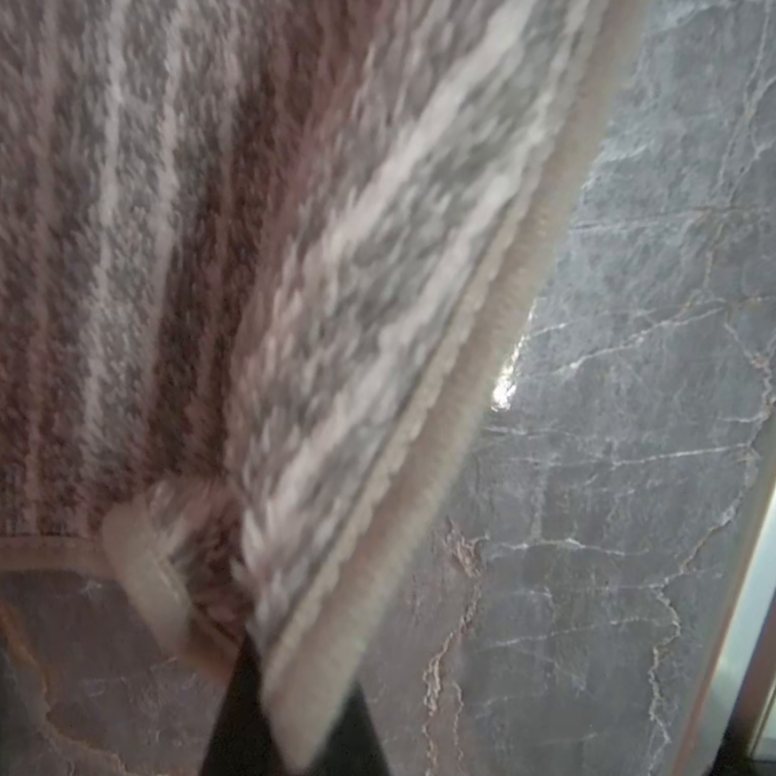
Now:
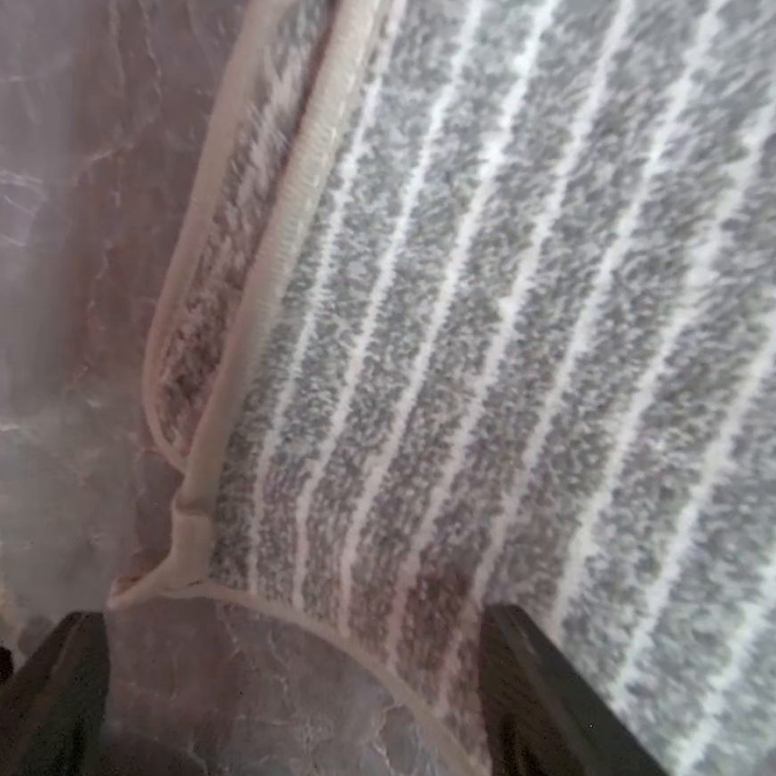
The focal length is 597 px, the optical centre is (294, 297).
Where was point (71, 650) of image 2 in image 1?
on the gripper
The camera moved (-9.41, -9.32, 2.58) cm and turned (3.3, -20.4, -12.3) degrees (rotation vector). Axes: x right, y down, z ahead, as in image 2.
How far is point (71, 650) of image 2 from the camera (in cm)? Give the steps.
Same point in image 1: it moves with the camera, so can't triangulate
Estimated depth ≈ 8.3 cm
